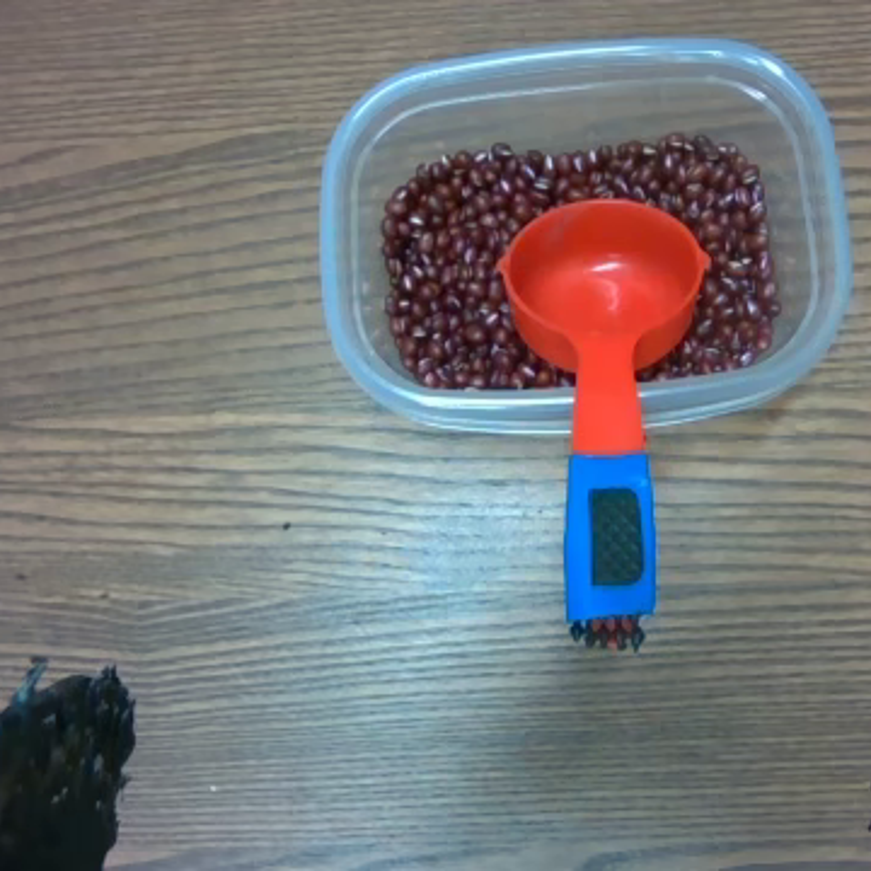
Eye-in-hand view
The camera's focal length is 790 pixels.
In the gripper's forward direction, the gap from the tips to the orange scoop measures 21.2 cm.
My fingers reach the bowl seen at column 581, row 95 once I move 1.9 cm right, 6.5 cm up and 20.5 cm forward.
For a straight-on approach to the orange scoop, shift the end effector 2.9 cm right and 0.8 cm up.
To be level with the blue handle seen at column 608, row 540, the gripper must still advance 9.9 cm.
